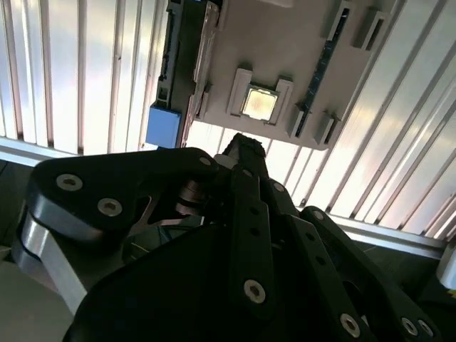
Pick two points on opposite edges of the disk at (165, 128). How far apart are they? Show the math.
Real size ≈ 2.1 cm
Edge pixels: (148, 125), (178, 131)
Apparent size = √((178 − 148)² + (131 − 125)²) = 31 px
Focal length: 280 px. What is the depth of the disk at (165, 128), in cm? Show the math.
Distance from the camera = focal length × real size / apparent size = 280 × 2.1 / 31 = 19.0 cm
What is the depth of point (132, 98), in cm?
34.5
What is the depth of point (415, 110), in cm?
34.0
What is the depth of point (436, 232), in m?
0.430
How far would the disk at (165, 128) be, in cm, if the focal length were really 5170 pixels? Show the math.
Distance from the camera = focal length × real size / apparent size = 5170 × 2.1 / 31 = 350.2 cm
